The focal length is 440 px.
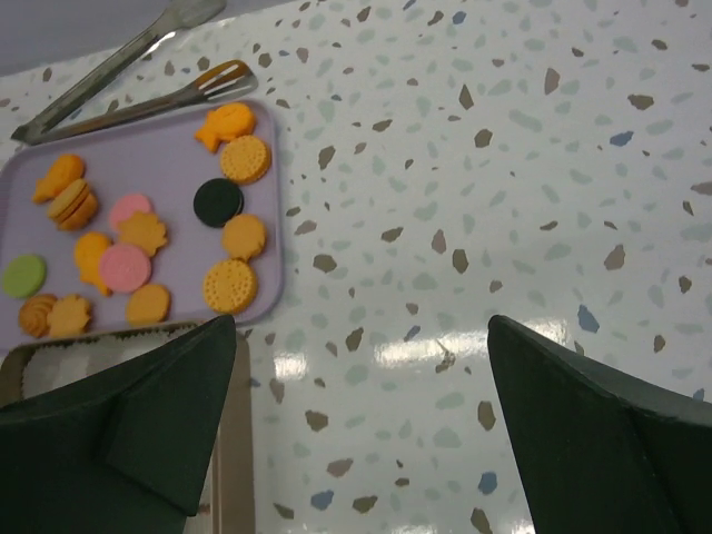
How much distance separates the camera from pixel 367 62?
1.388 feet

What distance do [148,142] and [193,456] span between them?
16.37 inches

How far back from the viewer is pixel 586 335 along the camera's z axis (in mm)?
320

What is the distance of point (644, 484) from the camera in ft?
0.22

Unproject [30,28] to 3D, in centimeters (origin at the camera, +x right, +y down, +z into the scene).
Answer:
(-37.9, -27.9, 49.2)

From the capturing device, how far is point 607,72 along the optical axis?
1.222 feet

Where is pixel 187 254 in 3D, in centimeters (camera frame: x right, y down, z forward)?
(-16.1, -1.8, 39.6)

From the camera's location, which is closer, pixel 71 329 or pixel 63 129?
pixel 71 329

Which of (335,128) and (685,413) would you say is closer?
(685,413)

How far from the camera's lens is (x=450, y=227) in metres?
0.36

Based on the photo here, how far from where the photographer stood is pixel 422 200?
37.3 centimetres

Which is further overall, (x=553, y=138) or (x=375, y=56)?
(x=375, y=56)

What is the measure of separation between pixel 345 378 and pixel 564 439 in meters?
0.26

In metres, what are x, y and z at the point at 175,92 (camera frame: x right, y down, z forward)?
(-0.187, -0.179, 0.428)

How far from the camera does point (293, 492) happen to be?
1.075 feet

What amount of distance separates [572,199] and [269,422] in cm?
29.9

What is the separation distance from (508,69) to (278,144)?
22.2 cm

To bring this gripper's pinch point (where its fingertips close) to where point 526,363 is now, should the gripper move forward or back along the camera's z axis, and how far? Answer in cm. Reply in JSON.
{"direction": "back", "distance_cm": 3.6}

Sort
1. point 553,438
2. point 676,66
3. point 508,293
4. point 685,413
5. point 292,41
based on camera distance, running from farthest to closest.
point 292,41, point 676,66, point 508,293, point 553,438, point 685,413

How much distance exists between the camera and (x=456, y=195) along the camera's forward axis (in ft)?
1.21

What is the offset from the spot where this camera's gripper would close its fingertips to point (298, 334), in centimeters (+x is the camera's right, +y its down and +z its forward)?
(-5.3, 3.2, 21.1)

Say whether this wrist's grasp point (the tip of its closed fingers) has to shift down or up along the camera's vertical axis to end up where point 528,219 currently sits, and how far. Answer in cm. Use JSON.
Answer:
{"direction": "up", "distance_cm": 6.2}

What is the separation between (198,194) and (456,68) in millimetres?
264

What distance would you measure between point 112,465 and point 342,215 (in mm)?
319

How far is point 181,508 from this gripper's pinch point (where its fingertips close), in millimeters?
73

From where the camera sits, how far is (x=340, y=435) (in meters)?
0.33

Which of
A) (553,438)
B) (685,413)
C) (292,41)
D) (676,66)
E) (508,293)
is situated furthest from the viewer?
(292,41)
